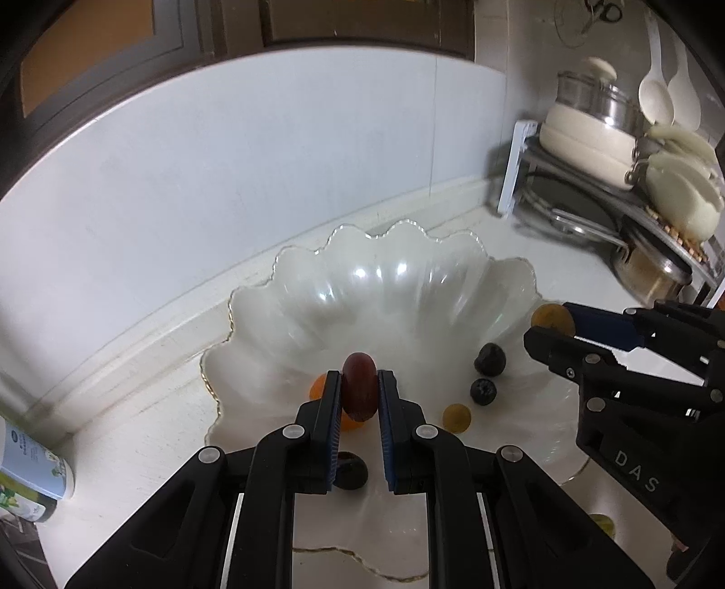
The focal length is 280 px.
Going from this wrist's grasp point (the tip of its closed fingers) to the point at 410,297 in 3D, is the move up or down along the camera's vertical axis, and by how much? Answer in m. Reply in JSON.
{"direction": "up", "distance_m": 0.045}

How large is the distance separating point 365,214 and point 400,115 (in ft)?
0.408

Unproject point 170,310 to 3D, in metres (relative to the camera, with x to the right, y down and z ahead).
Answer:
(-0.184, 0.003, 0.226)

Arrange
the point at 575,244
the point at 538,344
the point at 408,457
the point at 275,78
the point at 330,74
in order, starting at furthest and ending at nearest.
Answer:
the point at 575,244, the point at 330,74, the point at 275,78, the point at 538,344, the point at 408,457

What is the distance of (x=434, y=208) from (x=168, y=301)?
1.141ft

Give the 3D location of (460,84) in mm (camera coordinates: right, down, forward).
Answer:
(132, -290, 258)

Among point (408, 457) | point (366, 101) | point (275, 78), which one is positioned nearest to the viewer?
point (408, 457)

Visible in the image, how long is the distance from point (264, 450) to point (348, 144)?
0.879 ft

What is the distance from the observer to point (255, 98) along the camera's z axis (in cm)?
16.2

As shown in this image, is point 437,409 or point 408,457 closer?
point 408,457

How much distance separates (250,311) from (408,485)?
18.9cm

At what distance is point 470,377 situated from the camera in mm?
219

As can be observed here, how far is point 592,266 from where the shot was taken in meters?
0.325

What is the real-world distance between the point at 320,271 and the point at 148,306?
17.3 cm

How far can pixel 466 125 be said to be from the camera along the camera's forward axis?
1.027ft

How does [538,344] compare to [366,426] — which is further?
[366,426]

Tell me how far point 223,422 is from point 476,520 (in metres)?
0.158

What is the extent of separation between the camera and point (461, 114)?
0.294 m

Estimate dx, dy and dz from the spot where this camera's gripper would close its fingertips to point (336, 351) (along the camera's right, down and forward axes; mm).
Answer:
(-20, 5, 116)

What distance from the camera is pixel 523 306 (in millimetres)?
219

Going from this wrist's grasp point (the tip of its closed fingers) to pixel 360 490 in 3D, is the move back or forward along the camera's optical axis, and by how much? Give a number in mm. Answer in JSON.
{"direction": "forward", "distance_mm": 31}

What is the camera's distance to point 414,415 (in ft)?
0.284

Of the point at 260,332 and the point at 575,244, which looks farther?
the point at 575,244

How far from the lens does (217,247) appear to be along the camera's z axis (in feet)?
0.745

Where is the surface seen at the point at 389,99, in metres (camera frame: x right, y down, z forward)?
(0.032, -0.216, 0.229)

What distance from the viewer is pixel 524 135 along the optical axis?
0.947ft

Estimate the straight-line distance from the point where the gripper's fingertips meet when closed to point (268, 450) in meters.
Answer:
0.070
